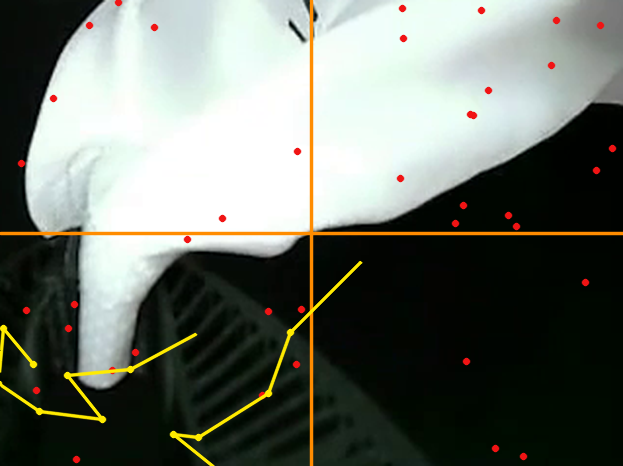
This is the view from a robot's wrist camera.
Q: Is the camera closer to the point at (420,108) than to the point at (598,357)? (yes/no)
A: Yes.
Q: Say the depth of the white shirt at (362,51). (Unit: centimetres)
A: 13.5
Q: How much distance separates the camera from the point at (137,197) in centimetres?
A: 12.8
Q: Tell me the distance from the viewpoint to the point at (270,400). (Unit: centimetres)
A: 10.2
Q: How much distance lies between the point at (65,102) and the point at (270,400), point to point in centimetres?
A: 8.6
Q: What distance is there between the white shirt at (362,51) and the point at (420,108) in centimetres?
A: 1.3
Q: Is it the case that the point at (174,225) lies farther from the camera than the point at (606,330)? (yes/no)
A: No.
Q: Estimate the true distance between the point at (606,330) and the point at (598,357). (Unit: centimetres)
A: 0.7
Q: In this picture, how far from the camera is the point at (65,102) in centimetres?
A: 16.3
